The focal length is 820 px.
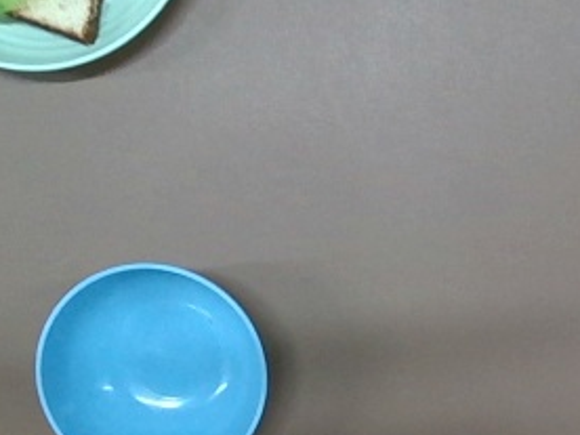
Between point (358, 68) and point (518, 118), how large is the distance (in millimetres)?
102

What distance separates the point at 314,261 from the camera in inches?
20.25

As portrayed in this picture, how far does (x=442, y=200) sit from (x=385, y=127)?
5.7 cm

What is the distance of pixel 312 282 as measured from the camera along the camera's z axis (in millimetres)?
515

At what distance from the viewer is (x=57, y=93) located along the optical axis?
52.3 centimetres

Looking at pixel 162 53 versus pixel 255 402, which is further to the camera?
pixel 162 53

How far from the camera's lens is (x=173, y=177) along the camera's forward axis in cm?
51.9

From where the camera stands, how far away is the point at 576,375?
19.80 inches

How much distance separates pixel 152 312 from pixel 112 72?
5.77 inches

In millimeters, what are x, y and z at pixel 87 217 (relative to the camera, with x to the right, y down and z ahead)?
(-125, 1, 526)

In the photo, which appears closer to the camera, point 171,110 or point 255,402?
point 255,402

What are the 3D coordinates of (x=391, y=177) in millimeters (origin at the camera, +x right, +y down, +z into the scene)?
(63, -24, 506)

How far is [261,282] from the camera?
51.8 centimetres

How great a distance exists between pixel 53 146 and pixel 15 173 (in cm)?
3.0

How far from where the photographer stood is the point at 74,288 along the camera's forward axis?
0.479 metres

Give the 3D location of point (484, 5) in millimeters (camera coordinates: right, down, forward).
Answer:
(116, -125, 494)

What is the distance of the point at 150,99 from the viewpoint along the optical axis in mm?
517

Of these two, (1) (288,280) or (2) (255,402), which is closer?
(2) (255,402)

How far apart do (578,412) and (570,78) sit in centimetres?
21.1

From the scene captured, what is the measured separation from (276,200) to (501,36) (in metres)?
0.168

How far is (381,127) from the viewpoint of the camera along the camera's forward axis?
50.5cm
